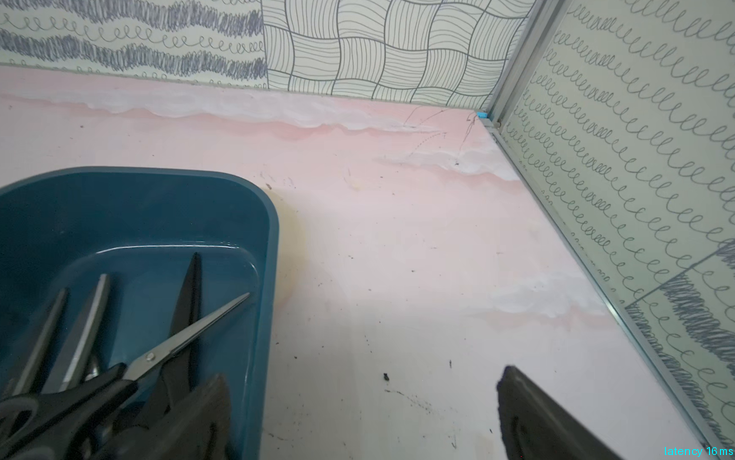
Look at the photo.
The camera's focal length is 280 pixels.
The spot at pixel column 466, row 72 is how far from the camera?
47.3 centimeters.
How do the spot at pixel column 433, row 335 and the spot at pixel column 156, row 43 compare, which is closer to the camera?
The spot at pixel column 433, row 335.
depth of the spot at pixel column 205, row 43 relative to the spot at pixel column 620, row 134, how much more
5.8 centimeters.
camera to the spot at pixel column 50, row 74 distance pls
34.5 centimeters.
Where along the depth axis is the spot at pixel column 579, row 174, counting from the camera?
37.6 centimeters.
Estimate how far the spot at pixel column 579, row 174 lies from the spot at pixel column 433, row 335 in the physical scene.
30.9 centimeters.
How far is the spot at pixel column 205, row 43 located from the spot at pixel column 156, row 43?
6.4 centimeters.
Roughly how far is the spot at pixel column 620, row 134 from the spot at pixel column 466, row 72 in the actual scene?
24.1 centimeters.
